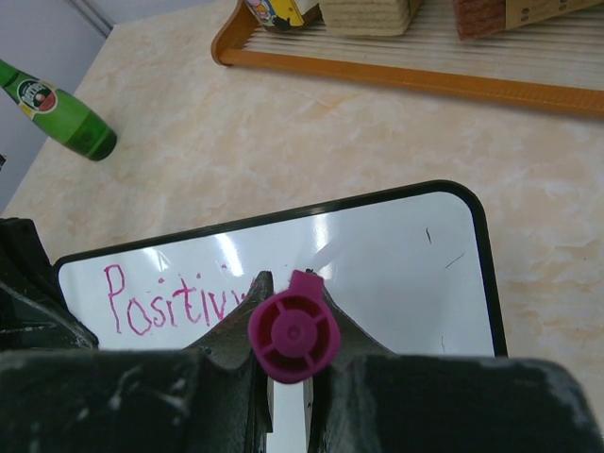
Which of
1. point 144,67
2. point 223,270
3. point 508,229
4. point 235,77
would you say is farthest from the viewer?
point 144,67

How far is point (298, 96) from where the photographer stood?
45.8 centimetres

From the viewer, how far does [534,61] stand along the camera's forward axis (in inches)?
13.67

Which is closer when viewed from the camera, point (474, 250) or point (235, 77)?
point (474, 250)

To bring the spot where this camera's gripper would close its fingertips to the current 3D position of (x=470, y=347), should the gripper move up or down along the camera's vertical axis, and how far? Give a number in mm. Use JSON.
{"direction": "down", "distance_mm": 40}

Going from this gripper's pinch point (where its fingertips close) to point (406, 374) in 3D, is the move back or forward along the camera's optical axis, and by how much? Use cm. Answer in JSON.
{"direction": "back", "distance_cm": 11.5}

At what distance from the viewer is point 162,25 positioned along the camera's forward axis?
2.240ft

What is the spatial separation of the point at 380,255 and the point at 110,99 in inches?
25.09

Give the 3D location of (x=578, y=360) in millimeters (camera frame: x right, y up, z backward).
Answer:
(186, -87, -245)

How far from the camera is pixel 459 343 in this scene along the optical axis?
188 millimetres

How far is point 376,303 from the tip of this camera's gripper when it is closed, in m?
0.068

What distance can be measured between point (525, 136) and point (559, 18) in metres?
0.136

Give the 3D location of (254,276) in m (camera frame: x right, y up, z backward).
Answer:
(-0.028, -0.028, -0.219)

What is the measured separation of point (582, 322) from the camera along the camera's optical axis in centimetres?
25.3

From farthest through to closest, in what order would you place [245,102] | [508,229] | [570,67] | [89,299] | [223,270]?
[245,102], [570,67], [508,229], [89,299], [223,270]

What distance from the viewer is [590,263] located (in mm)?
265

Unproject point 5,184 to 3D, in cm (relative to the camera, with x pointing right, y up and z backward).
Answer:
(-53.6, 8.2, -66.0)

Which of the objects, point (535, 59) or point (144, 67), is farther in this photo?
point (144, 67)

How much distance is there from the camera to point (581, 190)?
0.941 ft

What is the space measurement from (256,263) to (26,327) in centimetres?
20.0

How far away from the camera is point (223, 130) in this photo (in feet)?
1.599

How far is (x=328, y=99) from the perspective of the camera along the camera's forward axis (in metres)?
0.435

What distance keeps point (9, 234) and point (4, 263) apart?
2.5 cm

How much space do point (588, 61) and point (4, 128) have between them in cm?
85.9

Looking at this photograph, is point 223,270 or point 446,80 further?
point 446,80

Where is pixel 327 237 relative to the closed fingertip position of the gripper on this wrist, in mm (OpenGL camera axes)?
(18, 16, -50)

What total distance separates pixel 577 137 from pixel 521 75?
8.3 centimetres
